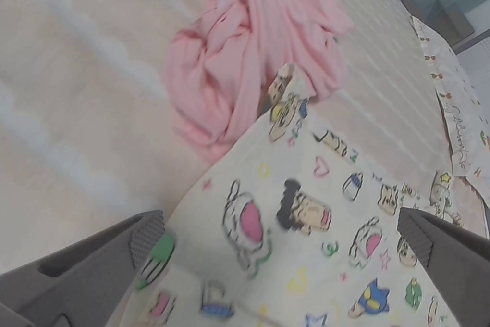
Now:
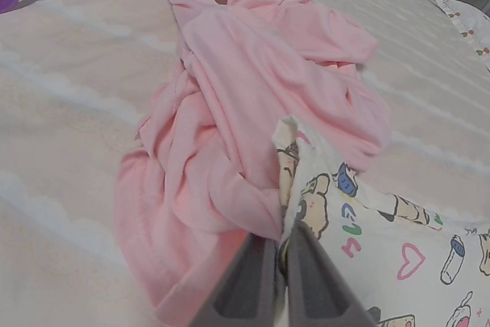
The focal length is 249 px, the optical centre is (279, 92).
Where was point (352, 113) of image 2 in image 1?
[326, 54]
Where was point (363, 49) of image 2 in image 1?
[342, 27]
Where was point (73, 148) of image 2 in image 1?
[139, 14]
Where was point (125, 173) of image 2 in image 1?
[175, 41]
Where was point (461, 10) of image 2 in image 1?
[432, 37]
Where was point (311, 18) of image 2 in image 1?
out of view
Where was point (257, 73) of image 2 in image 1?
[280, 8]
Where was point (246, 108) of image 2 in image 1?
[271, 22]
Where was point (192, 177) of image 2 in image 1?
[233, 47]
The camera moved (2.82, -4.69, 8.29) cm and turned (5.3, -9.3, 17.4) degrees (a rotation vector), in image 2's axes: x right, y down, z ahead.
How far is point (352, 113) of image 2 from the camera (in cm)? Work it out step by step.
Same point in image 1: (326, 54)
Lens distortion: small
Without the rotation = (326, 54) rotated by (-5.3, 9.3, -17.4) degrees = (357, 57)
Disparity in y = 57 - 113 = -56 px
Pixels from centre = 57 - 92 = -35 px
Depth = (focal length * move down - pixels from centre * move ahead) / disparity = (249 * (-4.69) - (-35) * 8.29) / (-56) = (-1167.81 - (-290.15)) / (-56) = -877.66 / (-56) = 15.7 cm
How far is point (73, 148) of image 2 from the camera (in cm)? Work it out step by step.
Same point in image 1: (139, 14)
Lens distortion: too large to triangulate
Depth by eye ~ 12.1 cm
